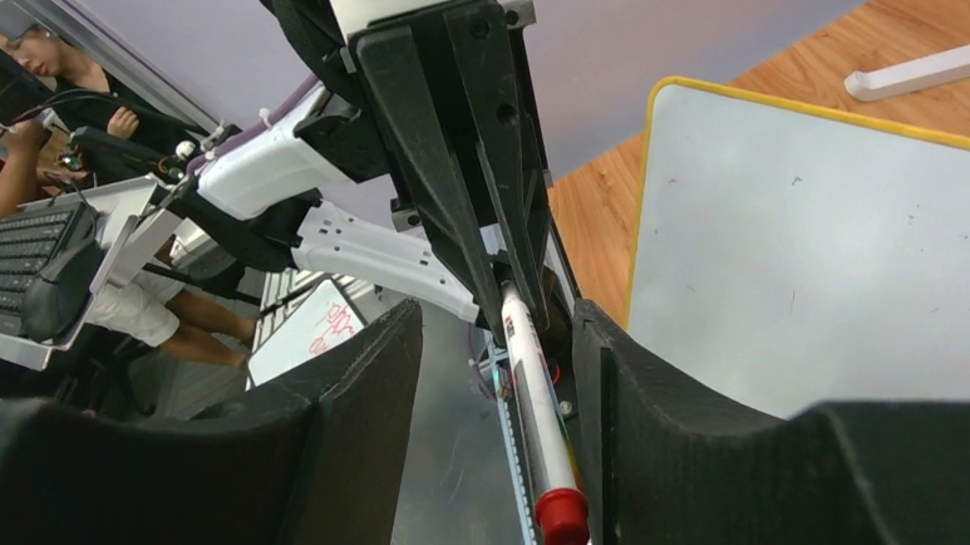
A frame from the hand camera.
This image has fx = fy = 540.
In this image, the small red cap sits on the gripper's right.
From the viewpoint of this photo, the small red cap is 10.1 centimetres away.
